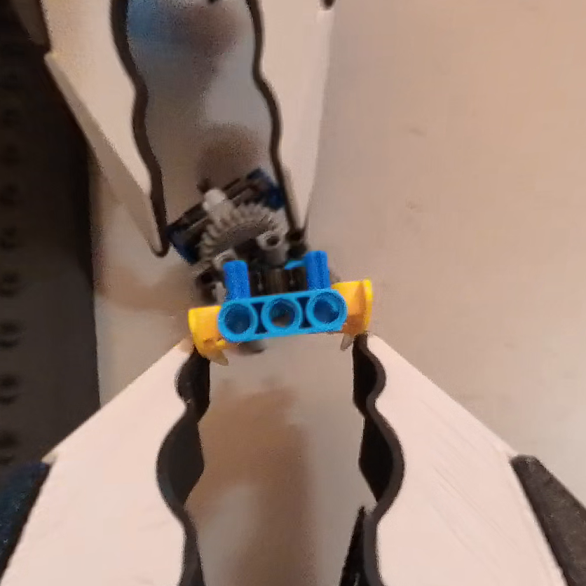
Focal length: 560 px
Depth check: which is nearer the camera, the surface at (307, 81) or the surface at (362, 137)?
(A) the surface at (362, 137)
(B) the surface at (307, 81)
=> B
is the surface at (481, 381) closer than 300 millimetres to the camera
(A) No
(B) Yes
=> B
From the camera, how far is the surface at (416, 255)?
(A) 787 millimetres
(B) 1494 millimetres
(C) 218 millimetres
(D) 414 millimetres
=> C
